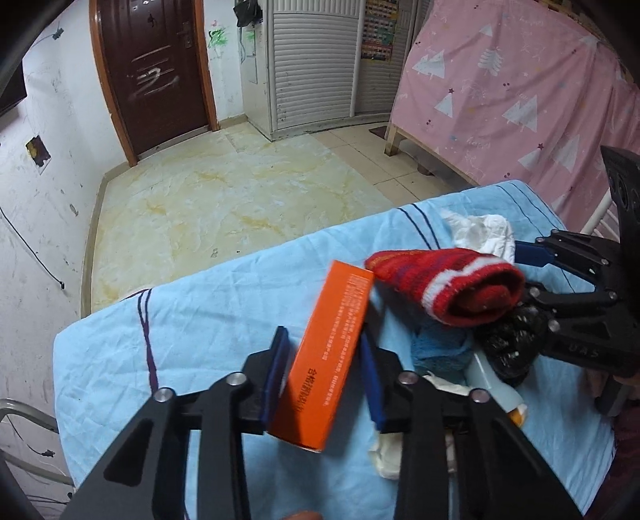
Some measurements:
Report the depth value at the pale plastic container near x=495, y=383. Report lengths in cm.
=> 9.6 centimeters
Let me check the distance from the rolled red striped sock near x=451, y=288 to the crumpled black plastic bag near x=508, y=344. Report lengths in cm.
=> 5.9 centimeters
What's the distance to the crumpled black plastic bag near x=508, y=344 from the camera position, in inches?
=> 3.9 inches
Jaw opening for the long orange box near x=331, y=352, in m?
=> 0.023 meters
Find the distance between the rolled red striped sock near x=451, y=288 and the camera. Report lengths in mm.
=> 87 millimeters
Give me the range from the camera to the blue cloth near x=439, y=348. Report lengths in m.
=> 0.106 meters
